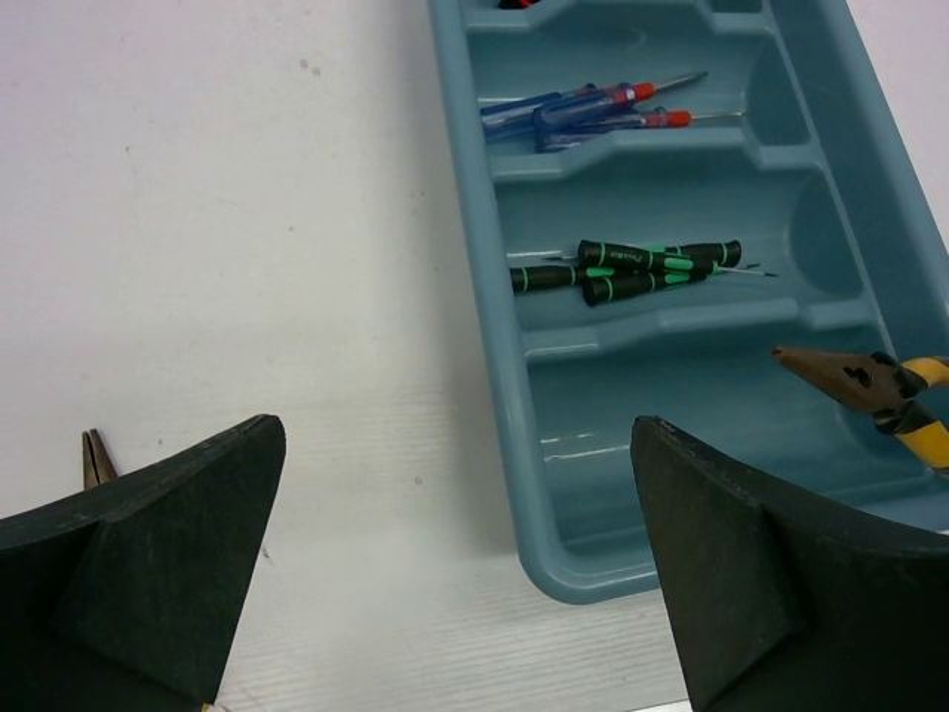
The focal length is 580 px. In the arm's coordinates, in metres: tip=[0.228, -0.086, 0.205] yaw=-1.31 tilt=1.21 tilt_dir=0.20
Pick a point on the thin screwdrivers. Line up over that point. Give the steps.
Thin screwdrivers: at (638, 267)
Going straight down, the gripper lands at: (414, 501)
Offset right in the picture ~ 0.146 m
Offset up in the picture ~ 0.154 m
Picture right, in the arm's axes = (cos(yaw), sin(yaw)) = (cos(-1.31), sin(-1.31)) = (0.258, -0.966)
Picture up, in the arm's axes = (-sin(yaw), cos(yaw)) = (0.966, 0.258)
Move = offset right * picture right + offset up * picture up = 0.146 * (0.258, -0.966) + 0.154 * (0.966, 0.258) = (0.186, -0.101) m
Target = tip + move = (0.228, -0.086) + (0.186, -0.101) = (0.414, -0.187) m
Distance to move = sqrt(0.186**2 + (-0.101)**2) = 0.212 m
Already lined up (within 0.02 m)? 0.212 >= 0.02, so no
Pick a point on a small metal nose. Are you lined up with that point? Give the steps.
Small metal nose: at (97, 456)
Going straight down, the gripper lands at: (414, 501)
Offset right in the picture ~ -0.178 m
Offset up in the picture ~ 0.022 m
Picture right, in the arm's axes = (cos(yaw), sin(yaw)) = (cos(-1.31), sin(-1.31)) = (0.258, -0.966)
Picture up, in the arm's axes = (-sin(yaw), cos(yaw)) = (0.966, 0.258)
Move = offset right * picture right + offset up * picture up = -0.178 * (0.258, -0.966) + 0.022 * (0.966, 0.258) = (-0.025, 0.178) m
Target = tip + move = (0.228, -0.086) + (-0.025, 0.178) = (0.203, 0.092) m
Distance to move = sqrt((-0.025)**2 + 0.178**2) = 0.180 m
Lined up (within 0.02 m)? 0.180 >= 0.02, so no
